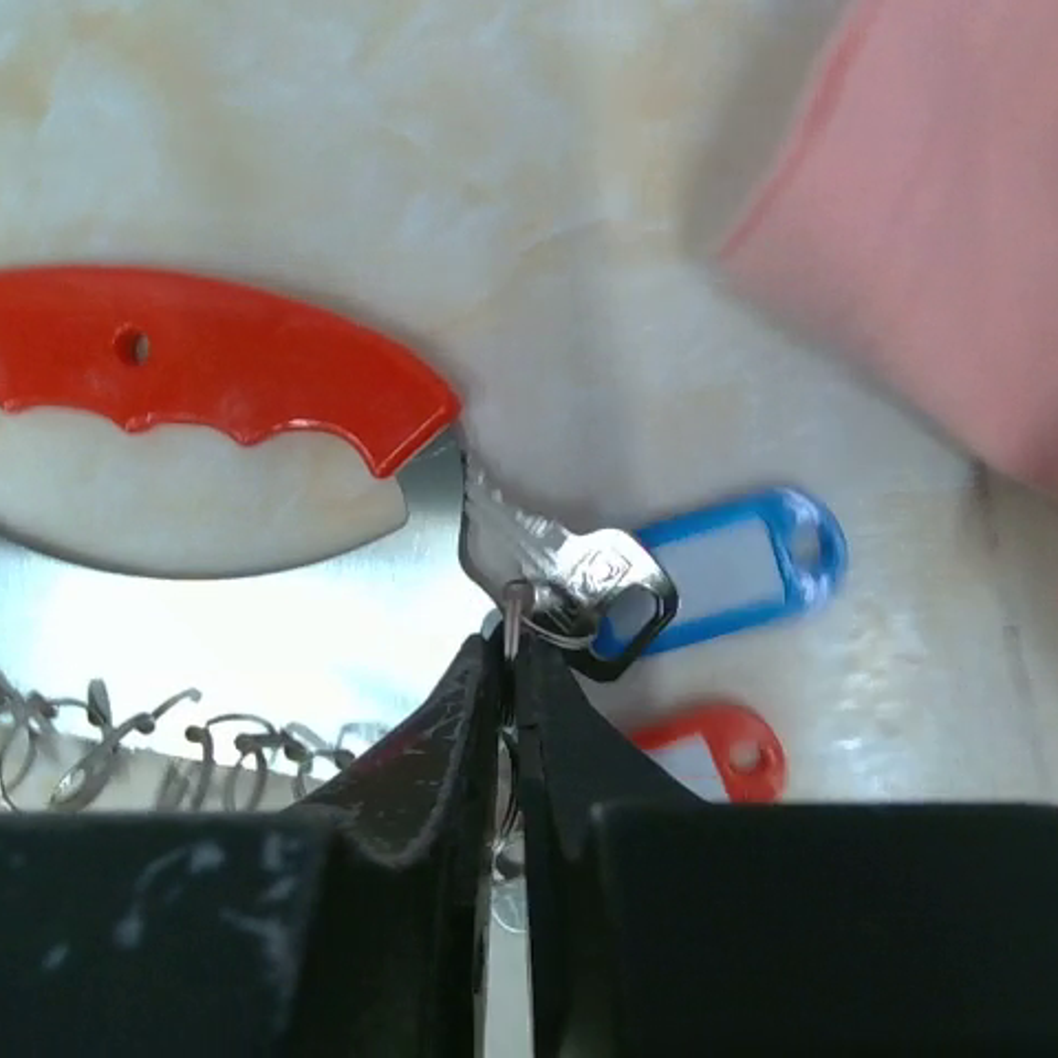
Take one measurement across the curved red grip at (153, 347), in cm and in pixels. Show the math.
Real size ~ 2.8 cm
Endpoints: (144, 429), (163, 271)
Apparent size = sqrt((163 - 144)**2 + (429 - 271)**2) = 159 px
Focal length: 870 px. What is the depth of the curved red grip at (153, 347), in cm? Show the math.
Distance = focal length * real size / apparent size = 870 * 2.8 / 159 = 15.3 cm
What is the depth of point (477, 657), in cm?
12.8
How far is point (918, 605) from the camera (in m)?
0.145
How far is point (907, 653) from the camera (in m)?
0.146
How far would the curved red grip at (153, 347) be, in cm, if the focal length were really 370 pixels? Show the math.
Distance = focal length * real size / apparent size = 370 * 2.8 / 159 = 6.5 cm
